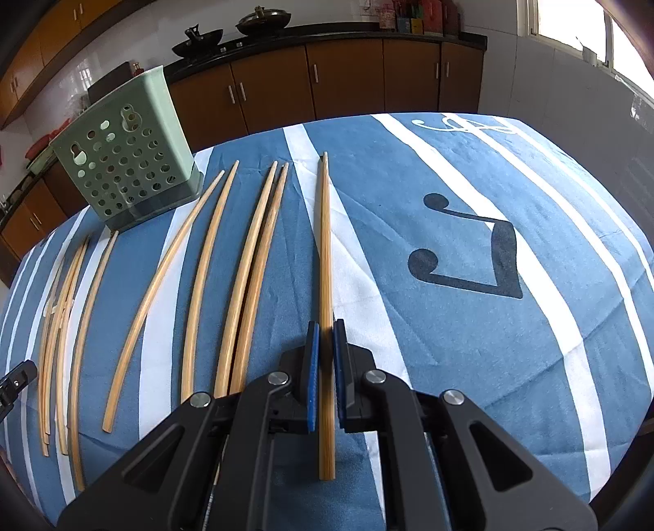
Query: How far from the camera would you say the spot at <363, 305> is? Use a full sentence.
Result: The distance between the lens and the spot at <363, 305> is 13.7 cm.
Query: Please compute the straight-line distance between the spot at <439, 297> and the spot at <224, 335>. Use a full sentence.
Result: A straight line from the spot at <439, 297> to the spot at <224, 335> would be 12.3 cm long.
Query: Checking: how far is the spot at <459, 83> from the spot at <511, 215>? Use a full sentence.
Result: The actual distance between the spot at <459, 83> and the spot at <511, 215> is close to 160.0 cm.
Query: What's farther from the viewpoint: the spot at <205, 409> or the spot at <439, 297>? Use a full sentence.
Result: Of the spot at <205, 409> and the spot at <439, 297>, the camera is farther from the spot at <439, 297>.
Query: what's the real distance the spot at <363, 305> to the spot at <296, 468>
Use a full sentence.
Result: The straight-line distance between the spot at <363, 305> and the spot at <296, 468> is 9.3 cm.
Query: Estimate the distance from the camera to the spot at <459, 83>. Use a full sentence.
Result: Judging by eye, the spot at <459, 83> is 111.8 cm from the camera.
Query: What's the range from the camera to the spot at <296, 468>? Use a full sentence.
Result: The z-distance from the camera to the spot at <296, 468> is 8.7 cm.
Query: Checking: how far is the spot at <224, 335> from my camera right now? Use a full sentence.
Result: Measured from the camera, the spot at <224, 335> is 12.7 cm away.
